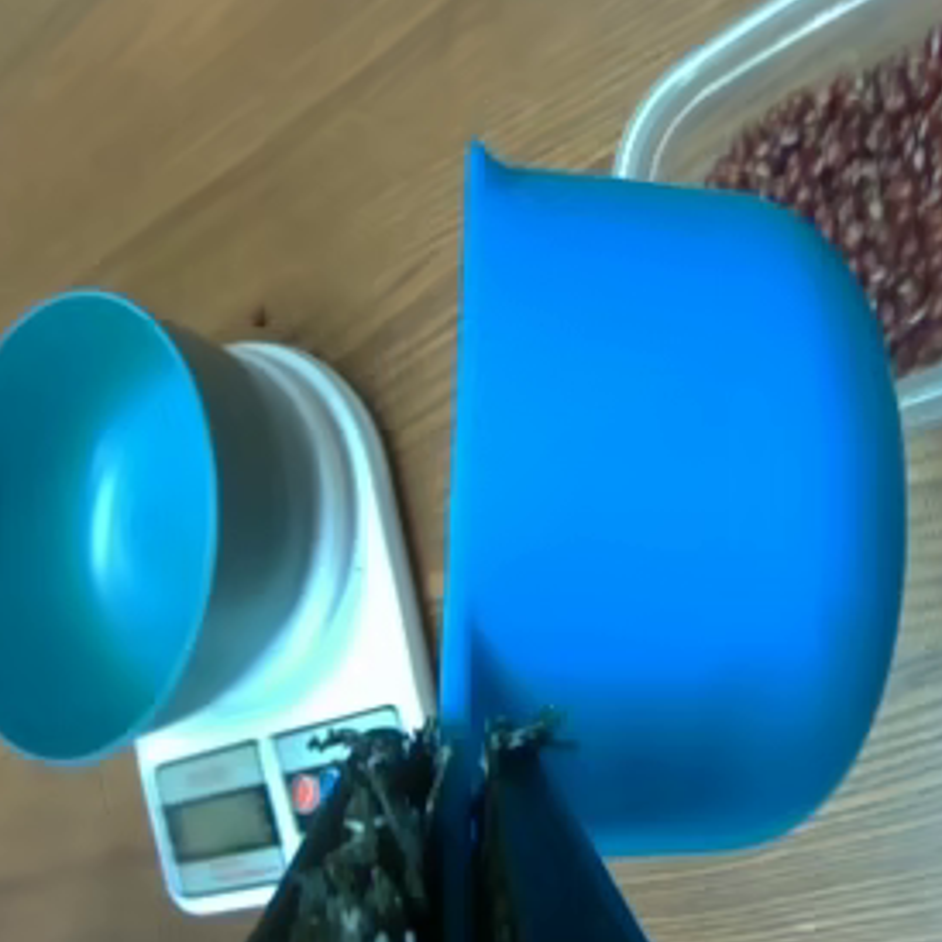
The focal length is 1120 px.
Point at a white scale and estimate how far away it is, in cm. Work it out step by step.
Pixel: (235, 778)
Endpoints: (241, 907), (364, 403)
Apparent size = sqrt((364 - 241)**2 + (907 - 403)**2) = 519 px
Physical size ~ 20.5 cm
Distance from the camera = focal length * physical size / apparent size = 1120 * 20.5 / 519 = 44.2 cm
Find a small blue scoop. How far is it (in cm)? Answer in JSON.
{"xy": [678, 445], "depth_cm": 10.3}
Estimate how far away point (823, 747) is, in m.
0.105
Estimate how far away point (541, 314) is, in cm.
10.5
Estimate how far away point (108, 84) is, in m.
0.588
